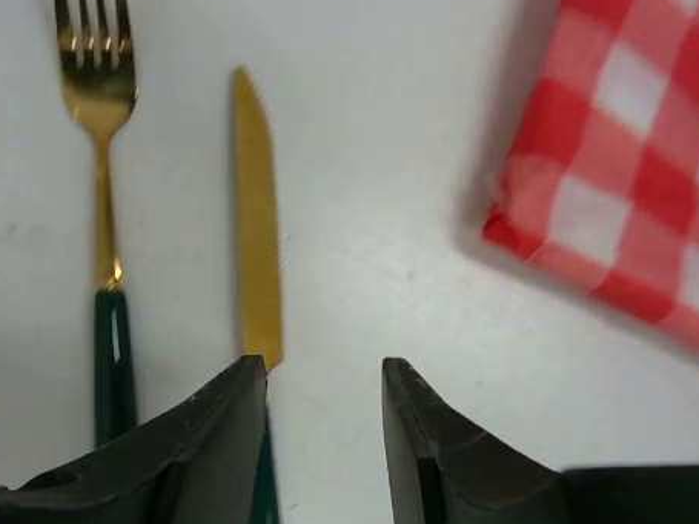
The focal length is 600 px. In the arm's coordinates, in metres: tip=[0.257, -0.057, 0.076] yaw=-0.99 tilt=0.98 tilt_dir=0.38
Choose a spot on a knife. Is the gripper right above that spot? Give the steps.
Knife: at (257, 234)
Going straight down, the gripper lands at: (287, 360)
Error right in the image ≈ -0.011 m
Error up in the image ≈ 0.044 m
Image right, in the arm's axes = (cos(yaw), sin(yaw)) = (cos(-0.99), sin(-0.99)) = (0.549, -0.836)
Image up, in the arm's axes = (-sin(yaw), cos(yaw)) = (0.836, 0.549)
Move = error right × image right + error up × image up = -0.011 × (0.549, -0.836) + 0.044 × (0.836, 0.549) = (0.031, 0.033) m
Target = tip + move = (0.257, -0.057) + (0.031, 0.033) = (0.288, -0.024) m
Distance to move = √(0.031² + 0.033²) = 0.045 m
Lined up (within 0.02 m)? 0.045 ≥ 0.02, so no
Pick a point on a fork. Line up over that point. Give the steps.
Fork: at (99, 157)
Going straight down, the gripper lands at: (287, 360)
Error right in the image ≈ -0.063 m
Error up in the image ≈ 0.068 m
Image right, in the arm's axes = (cos(yaw), sin(yaw)) = (cos(-0.99), sin(-0.99)) = (0.549, -0.836)
Image up, in the arm's axes = (-sin(yaw), cos(yaw)) = (0.836, 0.549)
Move = error right × image right + error up × image up = -0.063 × (0.549, -0.836) + 0.068 × (0.836, 0.549) = (0.022, 0.090) m
Target = tip + move = (0.257, -0.057) + (0.022, 0.090) = (0.279, 0.033) m
Distance to move = √(0.022² + 0.090²) = 0.093 m
Lined up already (within 0.02 m)? 0.093 ≥ 0.02, so no
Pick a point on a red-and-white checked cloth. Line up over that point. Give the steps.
Red-and-white checked cloth: at (659, 157)
Going straight down, the gripper lands at: (287, 360)
Error right in the image ≈ 0.144 m
Error up in the image ≈ 0.077 m
Image right, in the arm's axes = (cos(yaw), sin(yaw)) = (cos(-0.99), sin(-0.99)) = (0.549, -0.836)
Image up, in the arm's axes = (-sin(yaw), cos(yaw)) = (0.836, 0.549)
Move = error right × image right + error up × image up = 0.144 × (0.549, -0.836) + 0.077 × (0.836, 0.549) = (0.143, -0.078) m
Target = tip + move = (0.257, -0.057) + (0.143, -0.078) = (0.400, -0.135) m
Distance to move = √(0.143² + (-0.078)²) = 0.163 m
Lined up already (within 0.02 m)? 0.163 ≥ 0.02, so no
